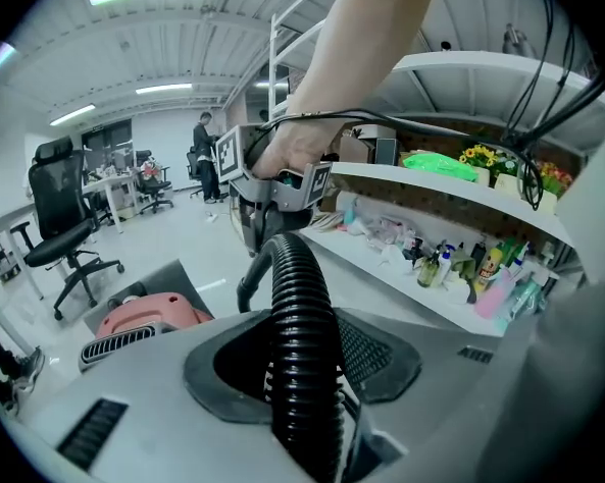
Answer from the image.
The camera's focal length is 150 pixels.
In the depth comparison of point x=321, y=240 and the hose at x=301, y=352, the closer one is the hose at x=301, y=352.
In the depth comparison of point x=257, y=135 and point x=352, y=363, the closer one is point x=352, y=363.
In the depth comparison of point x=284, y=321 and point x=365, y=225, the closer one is point x=284, y=321.
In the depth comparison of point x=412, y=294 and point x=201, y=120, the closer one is point x=412, y=294.
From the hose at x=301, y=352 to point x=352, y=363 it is 2.9 centimeters.
